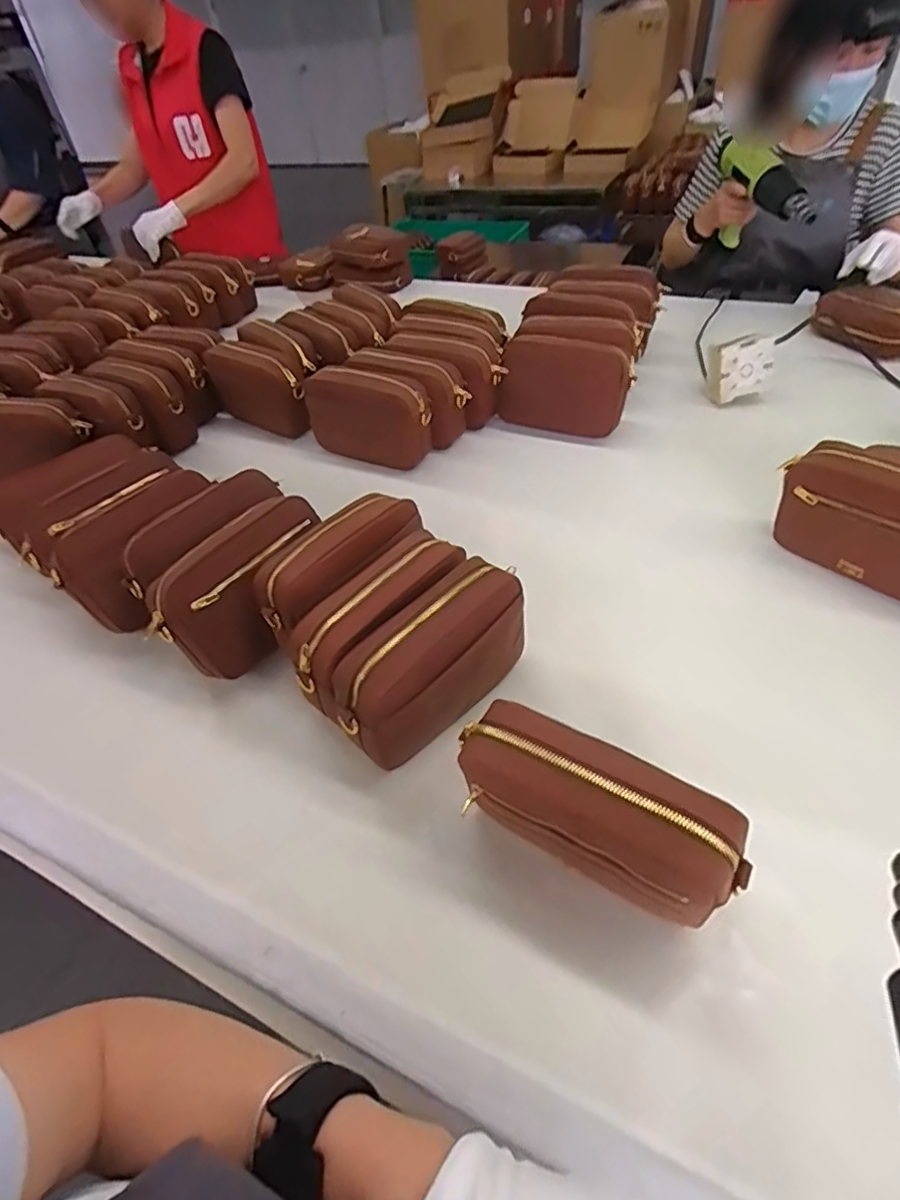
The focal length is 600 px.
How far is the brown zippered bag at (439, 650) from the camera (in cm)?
53.9
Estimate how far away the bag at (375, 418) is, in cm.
89.3
